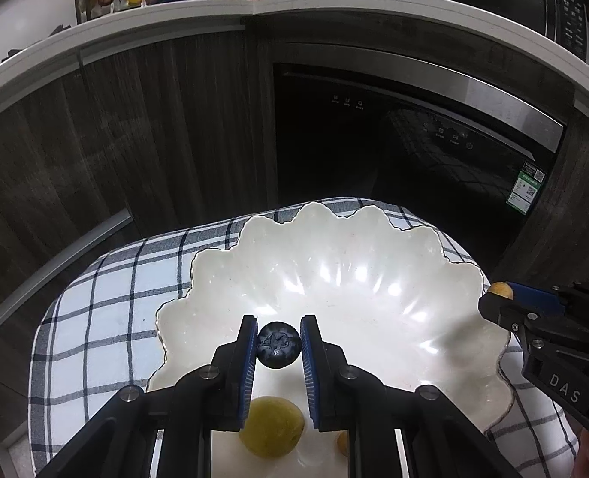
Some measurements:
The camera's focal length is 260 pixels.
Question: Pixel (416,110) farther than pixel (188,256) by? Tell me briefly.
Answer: About 74 mm.

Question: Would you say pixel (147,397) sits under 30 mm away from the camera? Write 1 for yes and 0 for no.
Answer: 0

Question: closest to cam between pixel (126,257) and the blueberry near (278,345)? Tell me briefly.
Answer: That would be the blueberry near (278,345).

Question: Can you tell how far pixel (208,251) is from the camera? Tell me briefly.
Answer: Its depth is about 223 mm.

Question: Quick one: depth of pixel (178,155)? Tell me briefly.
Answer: Close to 507 mm.

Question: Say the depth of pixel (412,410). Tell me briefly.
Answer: It's roughly 59 mm from the lens.

